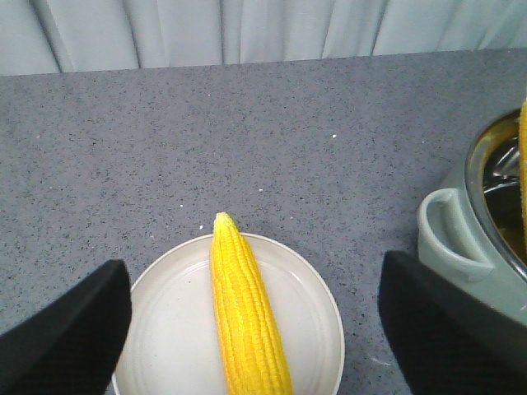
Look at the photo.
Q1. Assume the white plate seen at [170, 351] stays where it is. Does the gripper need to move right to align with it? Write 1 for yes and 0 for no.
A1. 0

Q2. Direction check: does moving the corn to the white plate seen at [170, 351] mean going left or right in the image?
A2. Left

